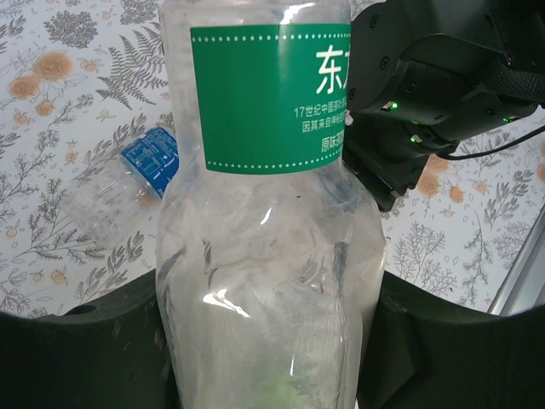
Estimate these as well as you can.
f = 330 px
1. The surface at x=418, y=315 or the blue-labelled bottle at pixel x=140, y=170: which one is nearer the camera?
The surface at x=418, y=315
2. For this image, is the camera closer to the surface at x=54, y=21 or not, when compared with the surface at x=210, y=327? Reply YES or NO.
NO
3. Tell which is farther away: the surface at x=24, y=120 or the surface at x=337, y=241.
The surface at x=24, y=120
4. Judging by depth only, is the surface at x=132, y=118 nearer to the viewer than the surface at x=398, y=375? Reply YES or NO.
NO
